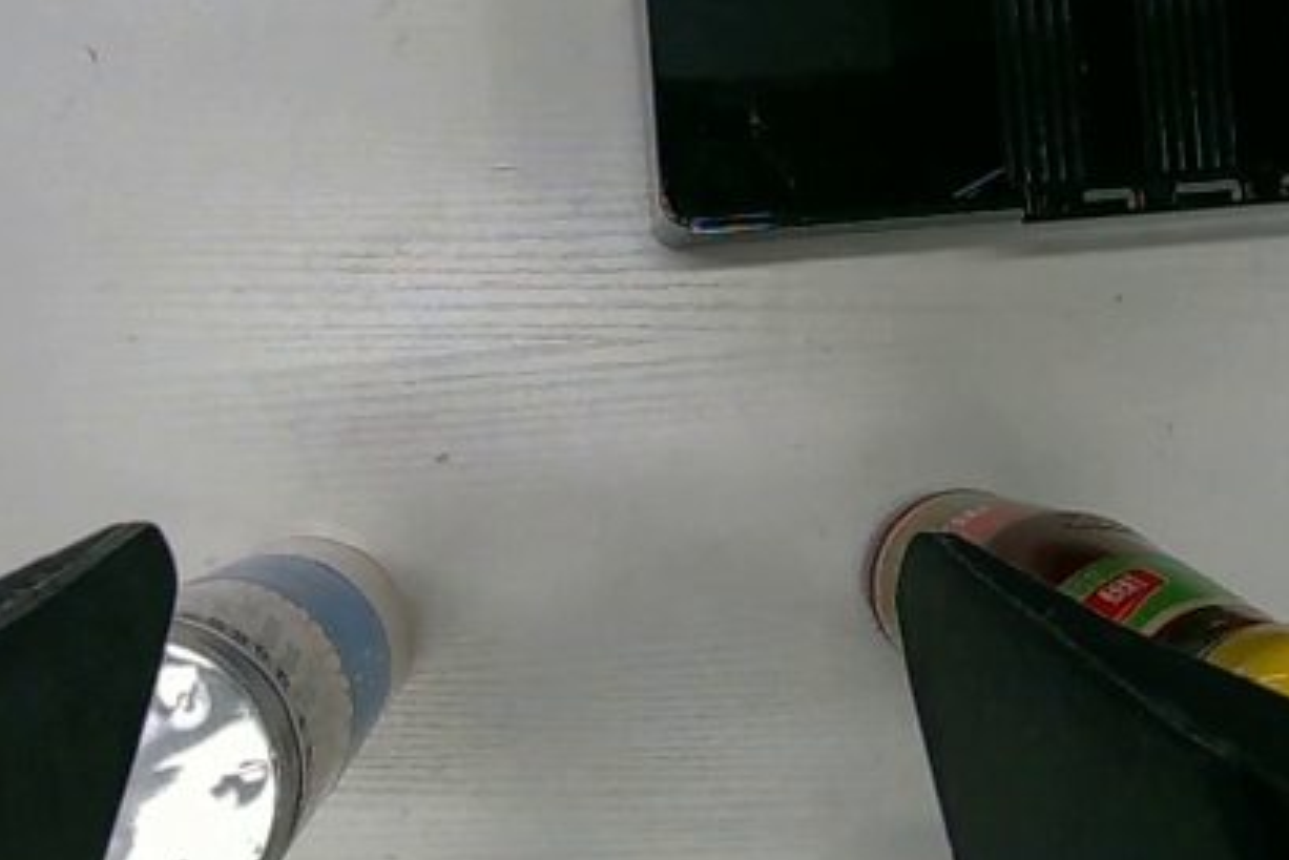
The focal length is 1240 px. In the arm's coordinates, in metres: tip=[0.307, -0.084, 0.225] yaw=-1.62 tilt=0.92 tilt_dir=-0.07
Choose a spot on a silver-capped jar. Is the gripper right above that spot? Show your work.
Silver-capped jar: at (231, 741)
Going straight down, the gripper lands at: (551, 500)
Offset right in the picture: about -0.054 m
Offset up in the picture: about -0.038 m
Picture right, in the arm's axes = (cos(yaw), sin(yaw)) = (cos(-1.62), sin(-1.62)) = (-0.049, -0.999)
Picture up, in the arm's axes = (-sin(yaw), cos(yaw)) = (0.999, -0.049)
Move = offset right * picture right + offset up * picture up = -0.054 * (-0.049, -0.999) + (-0.038) * (0.999, -0.049) = (-0.035, 0.056) m
Goal = tip + move = (0.307, -0.084) + (-0.035, 0.056) = (0.272, -0.028) m
Length of the move = sqrt((-0.035)^2 + 0.056^2) = 0.066 m
Lined up (within 0.02 m)? 0.066 >= 0.02, so no
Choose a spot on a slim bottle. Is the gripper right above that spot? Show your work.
Slim bottle: at (1129, 587)
Going straight down, the gripper lands at: (551, 500)
Offset right in the picture: about 0.105 m
Offset up in the picture: about -0.012 m
Picture right, in the arm's axes = (cos(yaw), sin(yaw)) = (cos(-1.62), sin(-1.62)) = (-0.049, -0.999)
Picture up, in the arm's axes = (-sin(yaw), cos(yaw)) = (0.999, -0.049)
Move = offset right * picture right + offset up * picture up = 0.105 * (-0.049, -0.999) + (-0.012) * (0.999, -0.049) = (-0.017, -0.104) m
Goal = tip + move = (0.307, -0.084) + (-0.017, -0.104) = (0.290, -0.188) m
Length of the move = sqrt((-0.017)^2 + (-0.104)^2) = 0.105 m
Lined up (within 0.02 m)? 0.105 >= 0.02, so no
